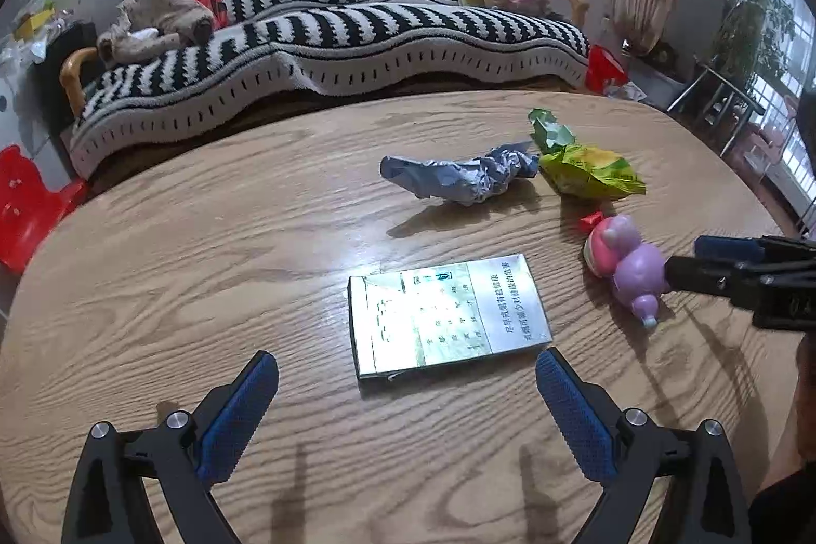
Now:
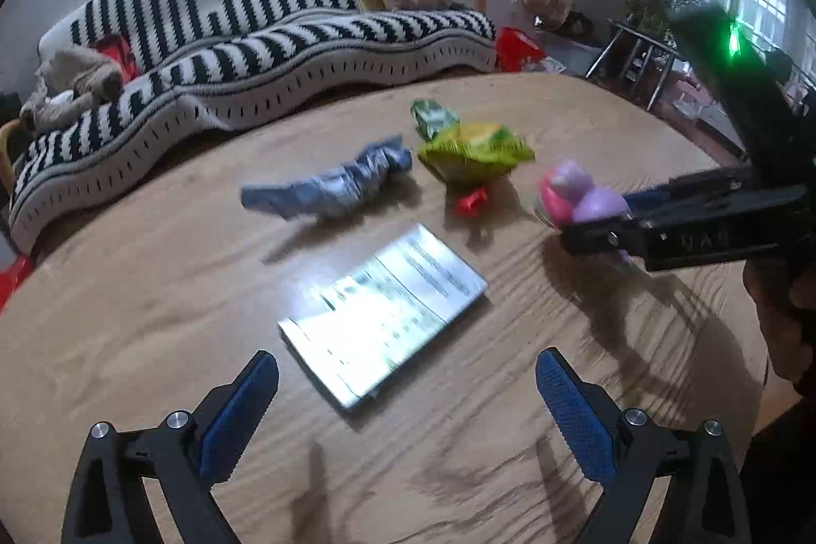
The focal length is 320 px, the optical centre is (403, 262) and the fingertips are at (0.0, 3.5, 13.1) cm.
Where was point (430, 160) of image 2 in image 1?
[550, 170]
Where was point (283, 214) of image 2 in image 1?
[417, 191]
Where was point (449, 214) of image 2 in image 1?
[563, 225]
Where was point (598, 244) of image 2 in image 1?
[706, 286]
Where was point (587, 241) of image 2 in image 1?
[698, 280]
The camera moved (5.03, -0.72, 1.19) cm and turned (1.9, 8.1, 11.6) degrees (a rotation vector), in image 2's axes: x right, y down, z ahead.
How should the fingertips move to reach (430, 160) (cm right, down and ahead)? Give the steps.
Same point in image 1: (550, 170)
Lens distortion: too large to triangulate
Depth ≈ 21.7 cm
Right of the camera ≈ 1.9 cm
Down from the camera ≈ -7.2 cm
From the fingertips = (right, down, depth) − fingertips = (1.9, -7.2, 21.7) − (0.0, 3.5, 13.1) = (1.9, -10.7, 8.6) cm
Between the fingers? no
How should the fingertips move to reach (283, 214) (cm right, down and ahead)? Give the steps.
Same point in image 1: (417, 191)
Lens distortion: too large to triangulate
Depth ≈ 19.5 cm
Right of the camera ≈ -7.8 cm
Down from the camera ≈ -3.1 cm
From the fingertips = (right, down, depth) − fingertips = (-7.8, -3.1, 19.5) − (0.0, 3.5, 13.1) = (-7.8, -6.6, 6.4) cm
Between the fingers? no
